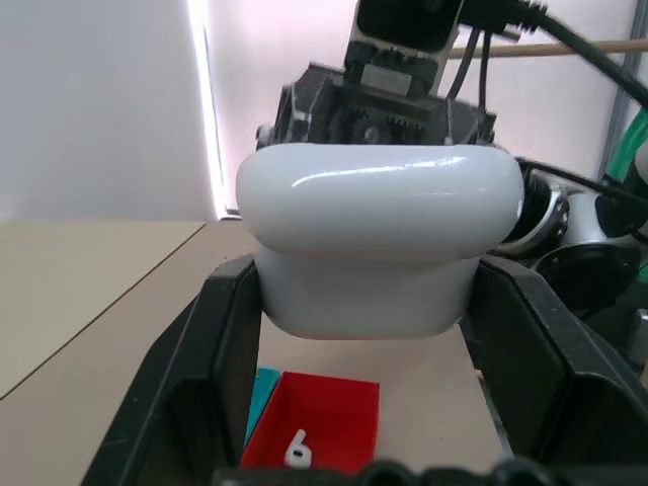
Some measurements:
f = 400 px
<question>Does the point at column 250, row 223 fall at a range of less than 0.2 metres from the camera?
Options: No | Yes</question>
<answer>Yes</answer>
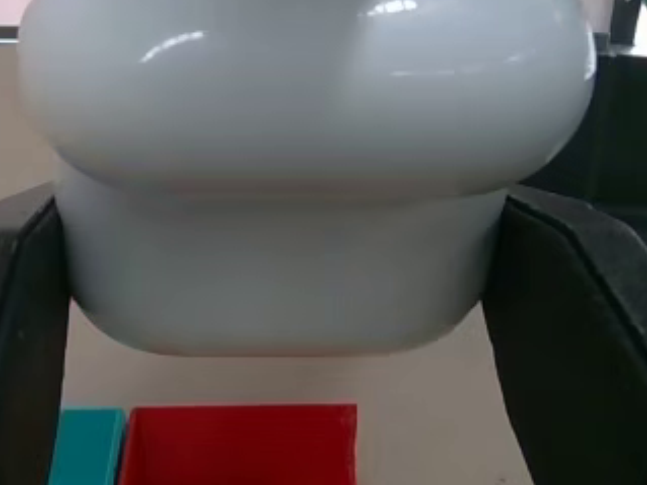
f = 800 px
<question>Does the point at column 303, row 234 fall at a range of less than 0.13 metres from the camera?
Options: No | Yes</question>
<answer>Yes</answer>
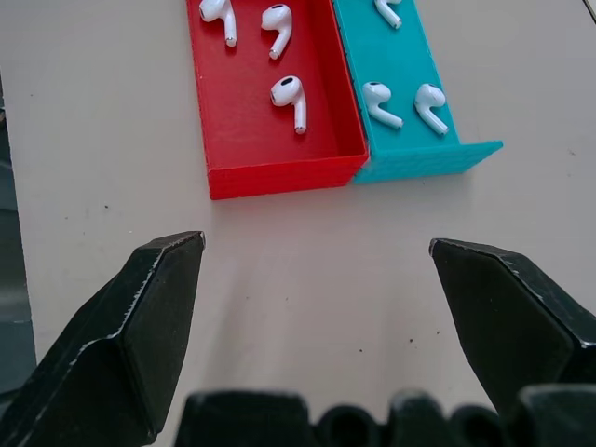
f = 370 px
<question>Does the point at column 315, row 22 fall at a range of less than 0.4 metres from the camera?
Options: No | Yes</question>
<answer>Yes</answer>
